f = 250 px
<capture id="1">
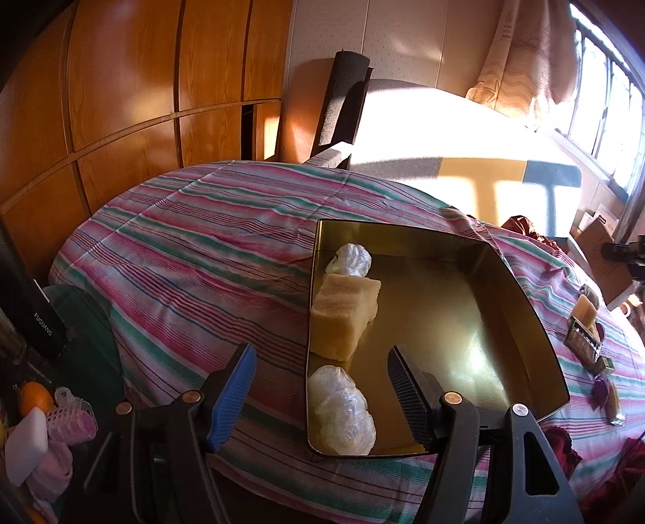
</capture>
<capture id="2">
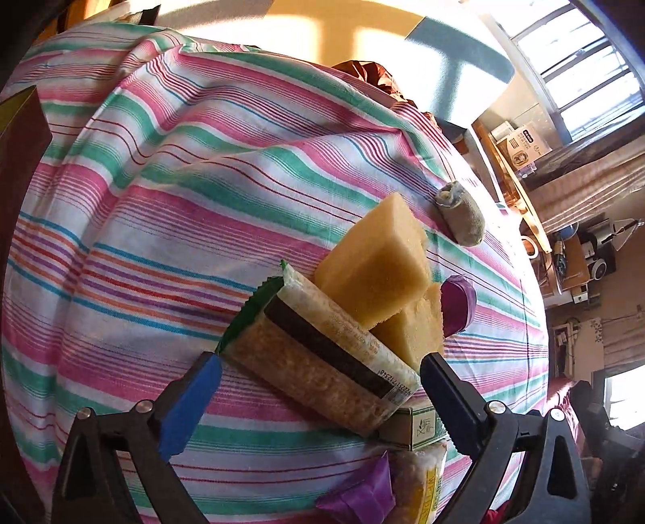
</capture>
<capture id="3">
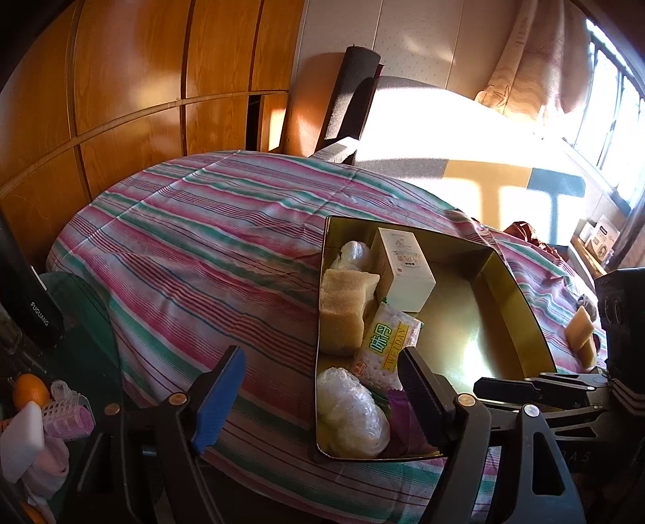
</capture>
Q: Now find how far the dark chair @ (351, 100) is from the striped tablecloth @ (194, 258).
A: 1030 mm
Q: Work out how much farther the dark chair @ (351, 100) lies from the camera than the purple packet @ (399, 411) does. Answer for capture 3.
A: 733 mm
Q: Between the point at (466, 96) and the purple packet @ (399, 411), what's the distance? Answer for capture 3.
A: 1326 mm
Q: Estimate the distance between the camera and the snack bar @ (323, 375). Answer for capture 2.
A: 112 mm
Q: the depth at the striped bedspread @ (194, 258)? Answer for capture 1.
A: 315 mm
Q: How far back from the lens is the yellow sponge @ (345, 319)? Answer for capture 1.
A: 198 mm
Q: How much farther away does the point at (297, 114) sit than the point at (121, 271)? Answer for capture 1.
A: 876 mm
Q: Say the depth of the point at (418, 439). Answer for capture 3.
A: 146 mm
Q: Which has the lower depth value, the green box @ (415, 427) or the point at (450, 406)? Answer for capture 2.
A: The point at (450, 406)
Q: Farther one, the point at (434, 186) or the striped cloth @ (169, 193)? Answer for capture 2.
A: The point at (434, 186)
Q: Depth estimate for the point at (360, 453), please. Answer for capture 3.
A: 144 mm
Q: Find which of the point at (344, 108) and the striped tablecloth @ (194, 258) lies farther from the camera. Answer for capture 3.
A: The point at (344, 108)
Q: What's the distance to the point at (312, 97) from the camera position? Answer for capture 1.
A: 1057 mm
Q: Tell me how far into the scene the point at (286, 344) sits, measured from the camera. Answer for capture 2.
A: 106 mm
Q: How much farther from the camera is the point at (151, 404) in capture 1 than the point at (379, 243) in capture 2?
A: 71 mm
